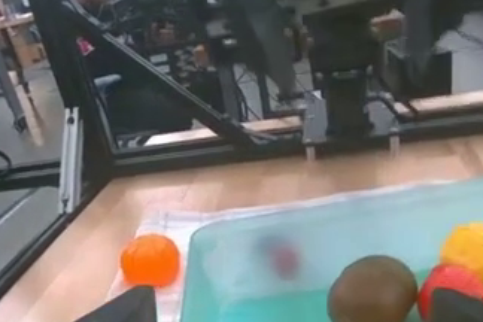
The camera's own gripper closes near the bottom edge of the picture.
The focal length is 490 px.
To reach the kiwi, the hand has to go right.
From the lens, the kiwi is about 30cm away.
